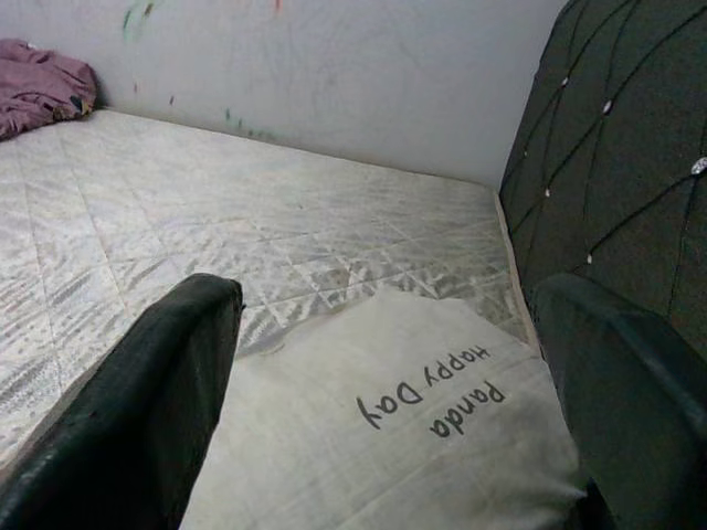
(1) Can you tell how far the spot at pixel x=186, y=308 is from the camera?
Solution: About 75 mm from the camera.
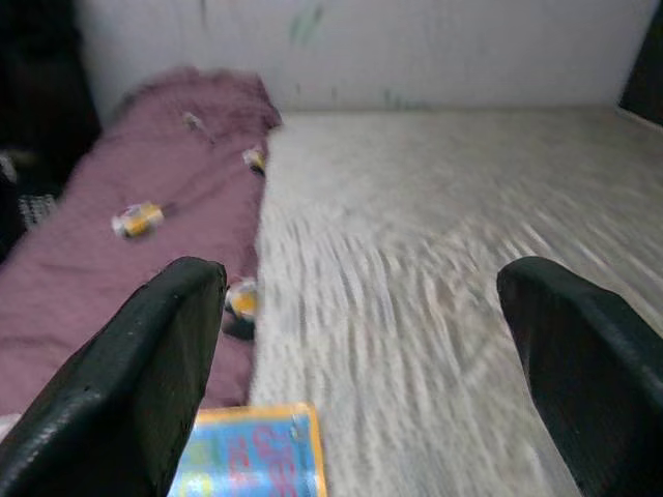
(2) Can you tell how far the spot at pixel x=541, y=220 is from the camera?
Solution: About 865 mm from the camera.
